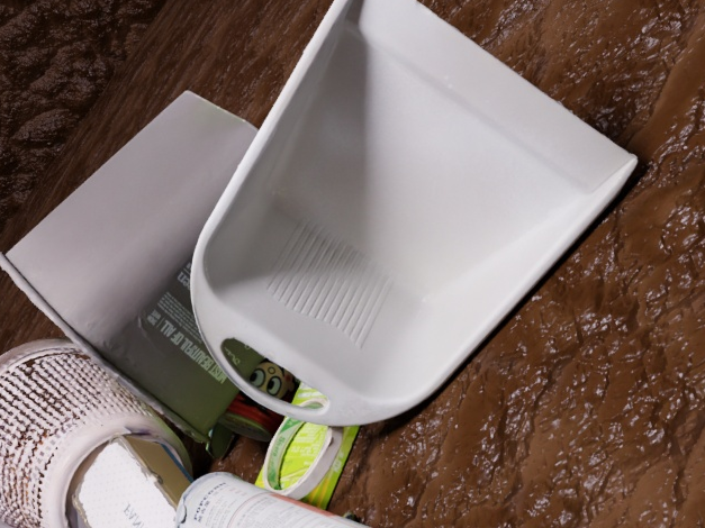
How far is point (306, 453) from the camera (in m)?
0.826
